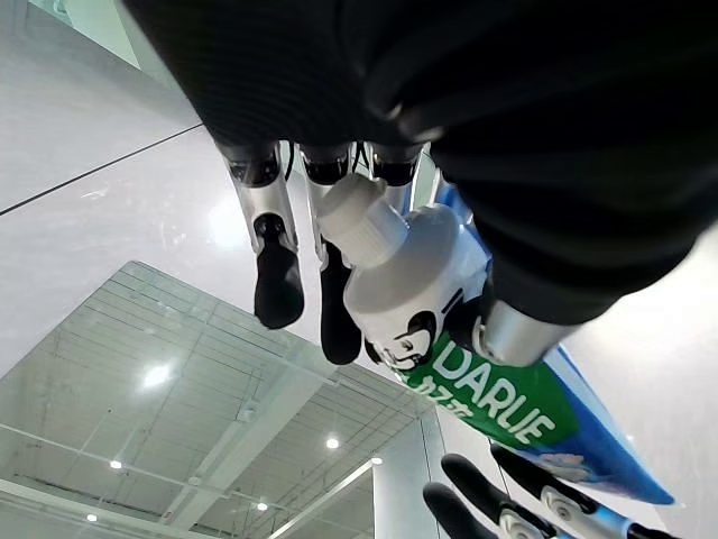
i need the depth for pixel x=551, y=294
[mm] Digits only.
72
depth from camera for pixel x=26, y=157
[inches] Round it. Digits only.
24
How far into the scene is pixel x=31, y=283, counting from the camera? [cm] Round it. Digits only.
49
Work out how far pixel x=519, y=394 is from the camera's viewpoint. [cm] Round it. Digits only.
11
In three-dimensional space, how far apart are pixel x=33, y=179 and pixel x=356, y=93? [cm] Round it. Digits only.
78
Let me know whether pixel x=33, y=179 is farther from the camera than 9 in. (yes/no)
yes
